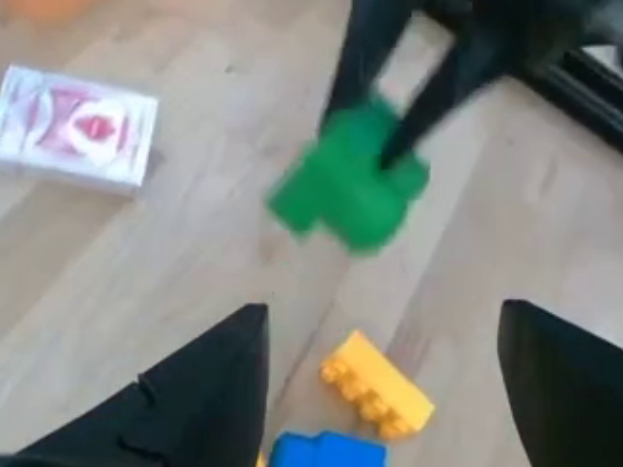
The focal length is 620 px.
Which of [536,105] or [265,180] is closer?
[265,180]

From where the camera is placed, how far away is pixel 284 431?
0.340 meters

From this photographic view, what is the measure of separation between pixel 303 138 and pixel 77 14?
0.594ft

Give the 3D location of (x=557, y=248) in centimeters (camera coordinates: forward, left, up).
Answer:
(49.0, -19.7, -1.2)

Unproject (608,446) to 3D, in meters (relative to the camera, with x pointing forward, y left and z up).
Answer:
(0.072, -0.035, -0.025)

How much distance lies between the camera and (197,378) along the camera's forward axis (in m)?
0.076

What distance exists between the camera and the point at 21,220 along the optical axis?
0.358 metres

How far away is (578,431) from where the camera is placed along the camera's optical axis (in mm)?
79

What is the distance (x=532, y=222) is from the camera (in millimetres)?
494

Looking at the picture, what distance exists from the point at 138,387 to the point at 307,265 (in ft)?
1.095

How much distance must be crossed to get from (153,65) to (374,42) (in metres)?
0.262

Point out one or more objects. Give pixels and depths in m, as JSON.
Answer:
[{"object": "yellow block", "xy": [378, 384], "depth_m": 0.354}, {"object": "picture card", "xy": [69, 128], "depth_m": 0.372}]

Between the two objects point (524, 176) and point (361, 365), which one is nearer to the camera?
point (361, 365)

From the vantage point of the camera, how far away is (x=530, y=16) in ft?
0.620

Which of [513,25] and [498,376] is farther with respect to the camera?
[498,376]

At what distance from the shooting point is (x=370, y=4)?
0.211 metres

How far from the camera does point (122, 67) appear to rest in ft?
1.395

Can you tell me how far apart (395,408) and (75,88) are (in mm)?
273
